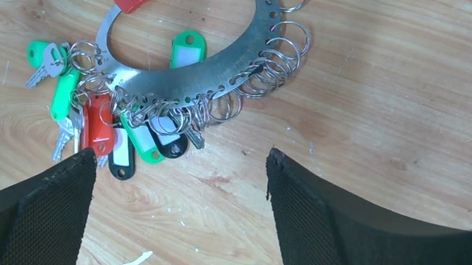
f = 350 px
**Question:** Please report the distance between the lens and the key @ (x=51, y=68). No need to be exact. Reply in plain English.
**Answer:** Roughly 27 cm.

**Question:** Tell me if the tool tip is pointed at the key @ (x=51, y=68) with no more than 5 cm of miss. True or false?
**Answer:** false

